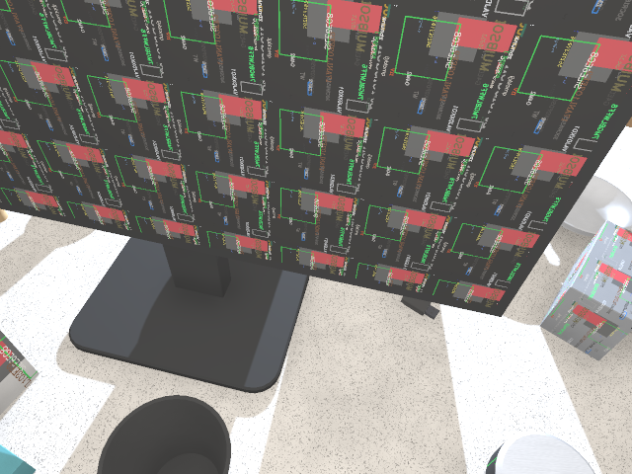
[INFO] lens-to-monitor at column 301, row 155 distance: 32 centimetres
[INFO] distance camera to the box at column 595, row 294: 44 centimetres
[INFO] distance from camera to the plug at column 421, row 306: 50 centimetres
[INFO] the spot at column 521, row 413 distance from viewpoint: 43 centimetres
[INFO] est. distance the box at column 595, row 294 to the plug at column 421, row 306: 17 centimetres
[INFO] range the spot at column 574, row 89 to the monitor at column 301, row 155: 17 centimetres
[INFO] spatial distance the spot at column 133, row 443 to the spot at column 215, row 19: 30 centimetres
